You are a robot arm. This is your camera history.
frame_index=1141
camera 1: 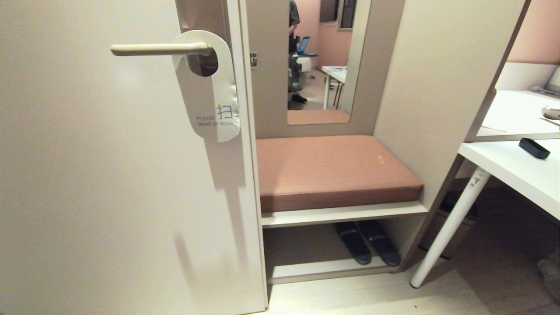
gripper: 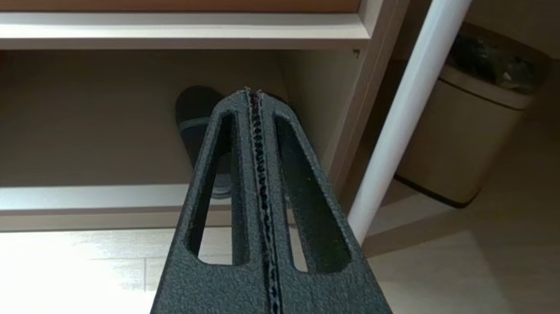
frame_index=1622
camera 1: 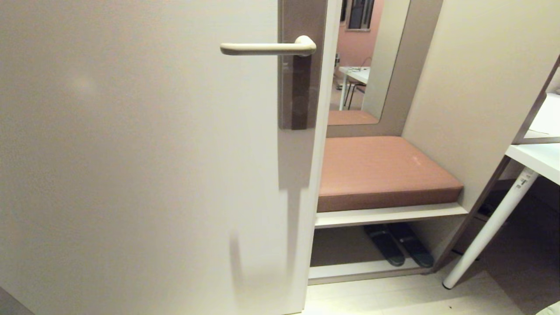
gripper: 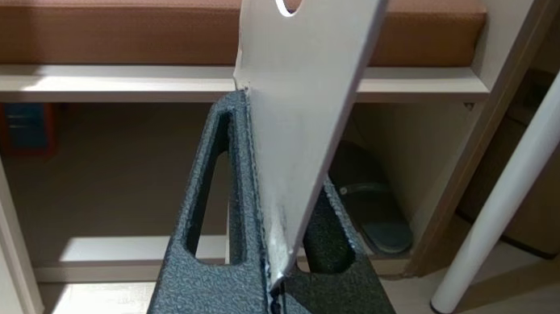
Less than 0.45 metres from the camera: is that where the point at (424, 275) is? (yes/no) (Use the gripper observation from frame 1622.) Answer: no
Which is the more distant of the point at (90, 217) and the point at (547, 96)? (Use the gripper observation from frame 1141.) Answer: the point at (547, 96)
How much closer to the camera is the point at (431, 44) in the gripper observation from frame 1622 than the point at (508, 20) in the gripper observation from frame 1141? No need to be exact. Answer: 0.71 metres
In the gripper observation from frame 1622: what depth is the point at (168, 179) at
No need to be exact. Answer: ~1.03 metres
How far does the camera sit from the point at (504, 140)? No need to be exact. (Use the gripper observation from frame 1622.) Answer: ~0.97 metres
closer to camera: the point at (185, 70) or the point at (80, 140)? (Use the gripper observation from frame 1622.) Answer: the point at (185, 70)
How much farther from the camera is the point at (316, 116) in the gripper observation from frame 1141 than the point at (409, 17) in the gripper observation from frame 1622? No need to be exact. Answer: 0.23 metres
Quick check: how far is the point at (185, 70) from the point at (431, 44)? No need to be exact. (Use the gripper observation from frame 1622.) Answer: ~0.34 metres
